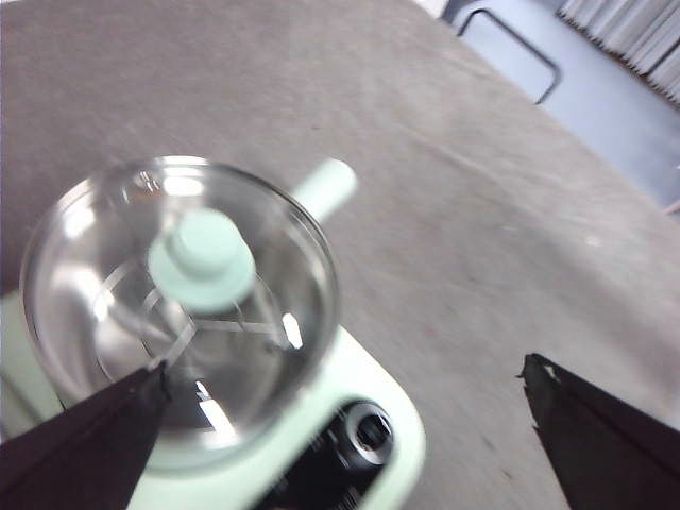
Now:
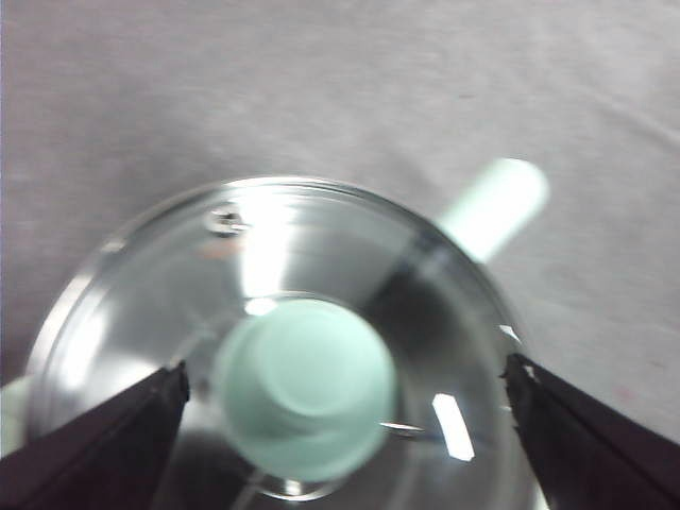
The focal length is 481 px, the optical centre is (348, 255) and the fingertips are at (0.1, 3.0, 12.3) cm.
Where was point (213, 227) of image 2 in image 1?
[140, 185]
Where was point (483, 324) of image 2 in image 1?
[314, 250]
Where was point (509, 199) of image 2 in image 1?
[333, 183]
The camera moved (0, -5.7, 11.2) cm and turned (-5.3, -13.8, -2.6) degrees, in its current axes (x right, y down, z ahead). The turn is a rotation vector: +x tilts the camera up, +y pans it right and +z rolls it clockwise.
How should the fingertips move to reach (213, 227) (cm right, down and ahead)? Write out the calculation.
Same point in image 1: (140, 185)
Lens distortion: small
With the camera's turn undone = (140, 185) rotated by (5.3, 13.8, 2.6) degrees = (268, 139)
Parallax in y = 139 - 227 = -88 px
Pixels from centre = 139 - 255 = -116 px
Depth = (focal length * move down - pixels from centre * move ahead) / parallax = (481 * (-5.7) - (-116) * 11.2) / (-88) = (-2741.7 - (-1299.2)) / (-88) = -1442.5 / (-88) = 16.4 cm
Right of the camera = (x - centre x) * depth / focal length = (213 - 348) * 16.4 / 481 = -4.6 cm
Down from the camera = (y - centre y) * depth / focal length = (227 - 255) * 16.4 / 481 = -1.0 cm
Offset = (right, down, depth) - fingertips = (-4.6, -1.0, 16.4) - (0.1, 3.0, 12.3) = (-4.7, -4.0, 4.1) cm
Between the fingers? no
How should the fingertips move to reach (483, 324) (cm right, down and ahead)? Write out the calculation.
Same point in image 1: (314, 250)
Lens distortion: small
With the camera's turn undone = (314, 250) rotated by (5.3, 13.8, 2.6) degrees = (432, 206)
Parallax in y = 206 - 324 = -118 px
Pixels from centre = 206 - 255 = -49 px
Depth = (focal length * move down - pixels from centre * move ahead) / parallax = (481 * (-5.7) - (-49) * 11.2) / (-118) = (-2741.7 - (-548.8)) / (-118) = -2192.9 / (-118) = 18.6 cm
Right of the camera = (x - centre x) * depth / focal length = (483 - 348) * 18.6 / 481 = 5.2 cm
Down from the camera = (y - centre y) * depth / focal length = (324 - 255) * 18.6 / 481 = 2.7 cm
Offset = (right, down, depth) - fingertips = (5.2, 2.7, 18.6) - (0.1, 3.0, 12.3) = (5.1, -0.3, 6.3) cm
Between the fingers? no
